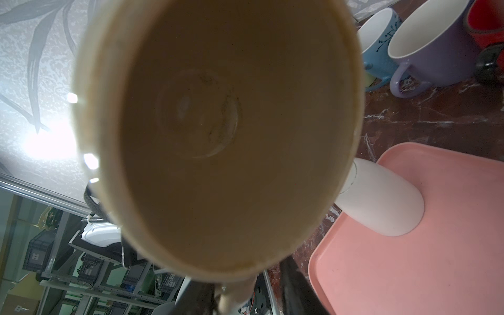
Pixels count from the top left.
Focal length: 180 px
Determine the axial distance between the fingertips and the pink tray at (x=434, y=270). About 63 mm
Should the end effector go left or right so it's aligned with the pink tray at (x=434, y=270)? Right
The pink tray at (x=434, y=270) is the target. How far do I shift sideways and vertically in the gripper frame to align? 208 mm to the right and 103 mm down
